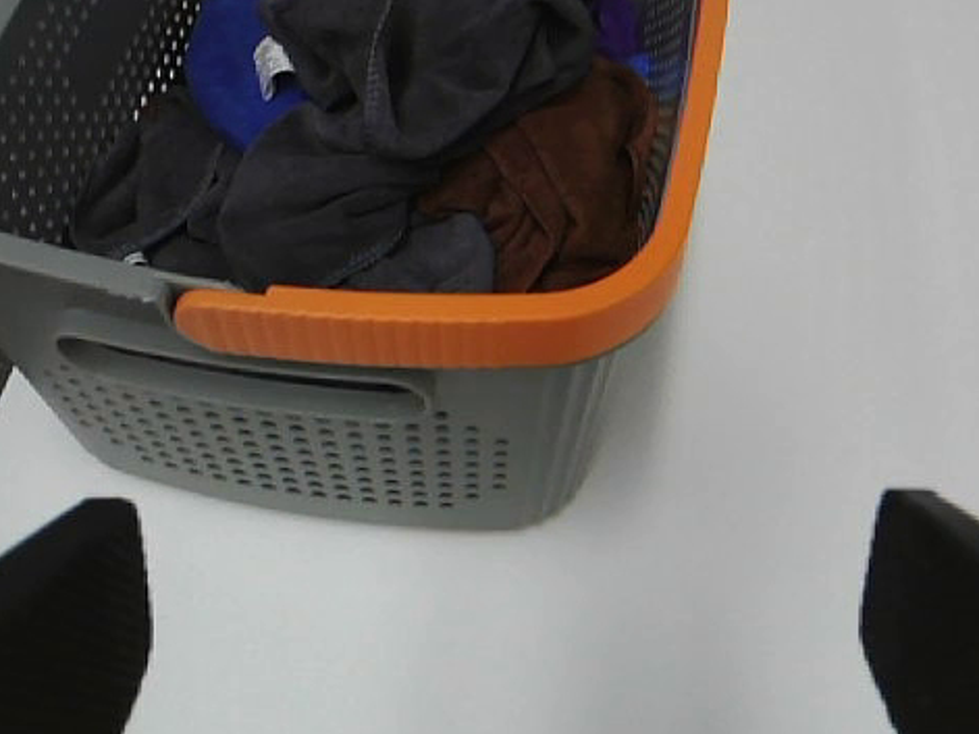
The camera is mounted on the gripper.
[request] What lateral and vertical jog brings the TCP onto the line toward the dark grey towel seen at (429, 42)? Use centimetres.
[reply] The offset is 2.9 cm left and 1.6 cm up.
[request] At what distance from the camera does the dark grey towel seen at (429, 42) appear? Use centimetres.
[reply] It's about 46.0 cm away.
